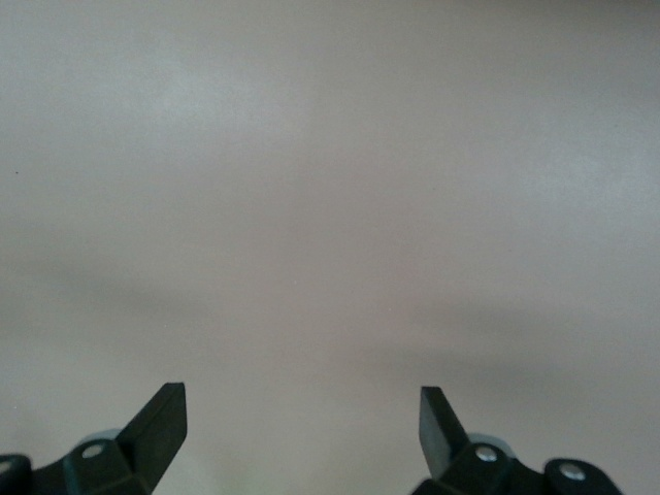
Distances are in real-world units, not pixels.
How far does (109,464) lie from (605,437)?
2.176ft

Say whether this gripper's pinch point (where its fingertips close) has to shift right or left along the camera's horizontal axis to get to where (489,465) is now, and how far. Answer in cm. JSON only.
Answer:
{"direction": "right", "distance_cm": 5.0}

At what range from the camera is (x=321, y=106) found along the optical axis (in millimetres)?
500

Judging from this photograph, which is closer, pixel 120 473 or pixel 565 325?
pixel 120 473

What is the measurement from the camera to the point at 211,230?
0.534 metres

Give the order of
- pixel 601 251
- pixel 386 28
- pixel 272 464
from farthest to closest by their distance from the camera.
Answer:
1. pixel 272 464
2. pixel 601 251
3. pixel 386 28

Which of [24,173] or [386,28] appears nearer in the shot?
[386,28]

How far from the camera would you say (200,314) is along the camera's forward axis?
21.83 inches

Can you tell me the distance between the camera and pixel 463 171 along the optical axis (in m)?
0.505

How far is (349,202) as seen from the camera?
0.519 m

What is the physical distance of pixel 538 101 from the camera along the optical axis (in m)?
0.485

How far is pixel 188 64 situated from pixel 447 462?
20.85 inches

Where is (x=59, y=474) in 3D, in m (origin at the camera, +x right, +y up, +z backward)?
(-0.070, -0.058, -0.101)

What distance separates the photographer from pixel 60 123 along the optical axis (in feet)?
1.705

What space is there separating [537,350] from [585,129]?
11.47 inches

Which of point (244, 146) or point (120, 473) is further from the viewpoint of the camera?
point (244, 146)

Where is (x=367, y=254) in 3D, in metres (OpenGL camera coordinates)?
(0.046, -0.007, -0.529)

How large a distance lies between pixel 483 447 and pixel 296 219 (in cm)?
43.7

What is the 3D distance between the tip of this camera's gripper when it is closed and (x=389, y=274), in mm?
379

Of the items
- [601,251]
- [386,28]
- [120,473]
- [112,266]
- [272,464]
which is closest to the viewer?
[120,473]

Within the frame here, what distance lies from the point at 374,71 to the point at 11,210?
0.522 m

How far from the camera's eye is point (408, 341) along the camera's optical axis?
546 millimetres

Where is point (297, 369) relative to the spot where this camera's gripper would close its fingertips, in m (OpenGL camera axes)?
(-0.039, -0.110, -0.397)

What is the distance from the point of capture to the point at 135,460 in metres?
0.114

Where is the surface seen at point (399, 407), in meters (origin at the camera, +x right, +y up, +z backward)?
(0.095, -0.225, -0.562)

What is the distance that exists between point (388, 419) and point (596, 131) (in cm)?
46.6

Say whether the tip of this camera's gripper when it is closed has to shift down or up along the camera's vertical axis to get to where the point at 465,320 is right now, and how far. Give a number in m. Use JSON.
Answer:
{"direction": "down", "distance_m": 0.036}
